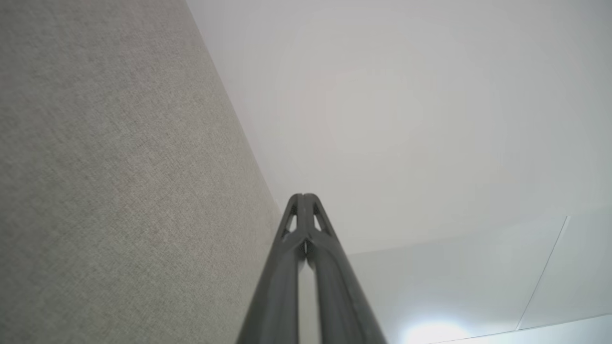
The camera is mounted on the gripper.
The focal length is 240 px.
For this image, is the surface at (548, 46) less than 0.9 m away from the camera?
yes

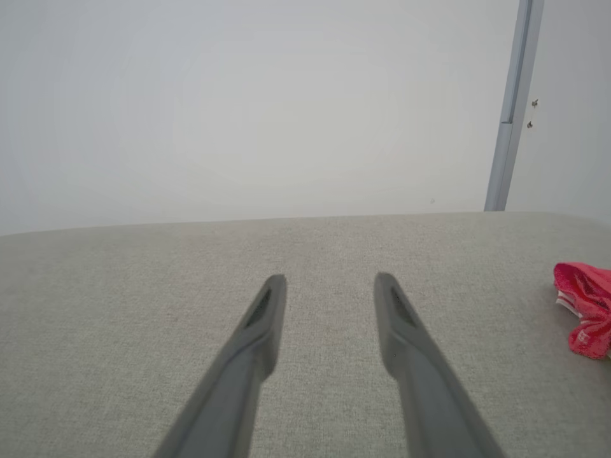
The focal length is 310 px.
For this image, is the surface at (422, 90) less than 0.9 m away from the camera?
yes

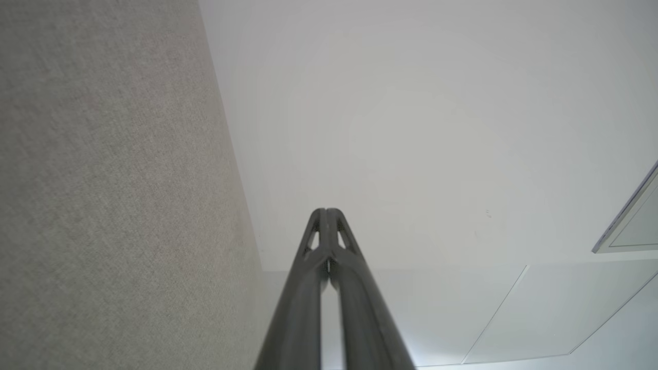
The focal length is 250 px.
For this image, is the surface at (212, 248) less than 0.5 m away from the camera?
yes

